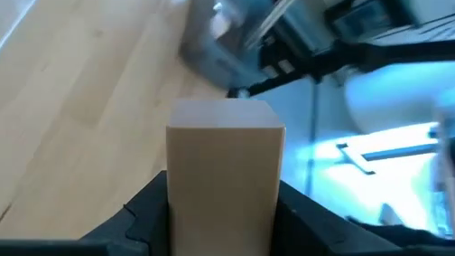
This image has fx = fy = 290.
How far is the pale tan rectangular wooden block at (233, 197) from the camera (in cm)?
8.1
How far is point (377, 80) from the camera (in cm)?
314.4
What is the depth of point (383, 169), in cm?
298.3
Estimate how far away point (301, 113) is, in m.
2.589
